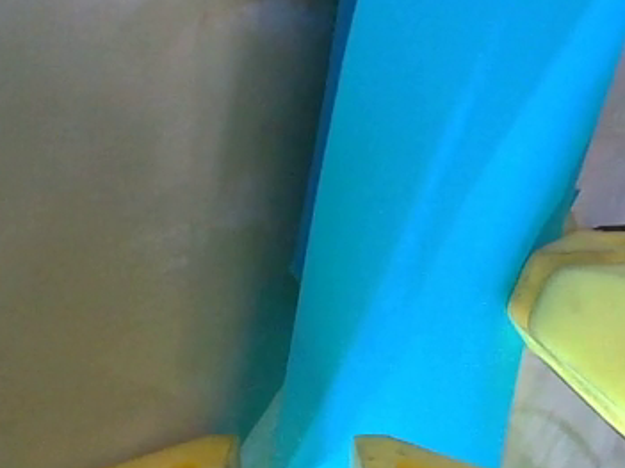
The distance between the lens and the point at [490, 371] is 6.3 in.
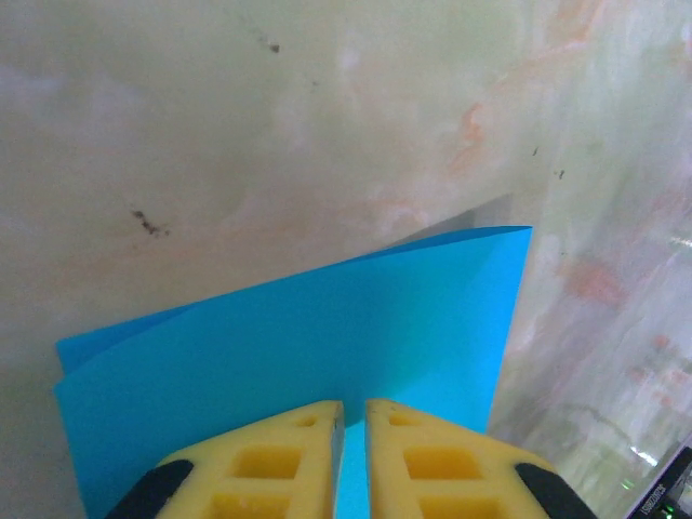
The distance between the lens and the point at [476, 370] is 4.5 in.
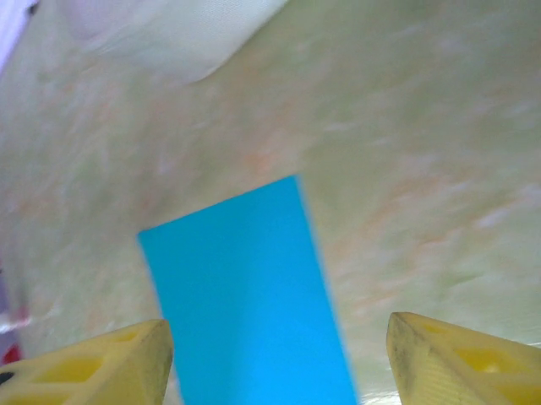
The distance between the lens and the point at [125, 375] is 2.7 in.
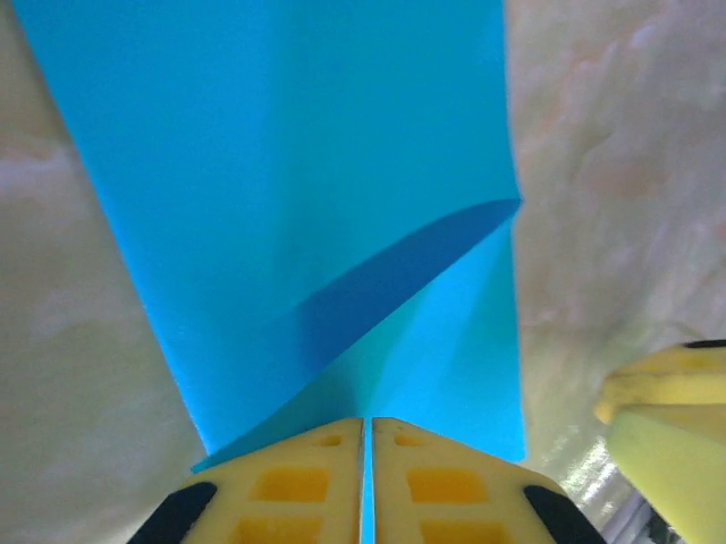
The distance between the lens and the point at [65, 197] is 2.6 in.
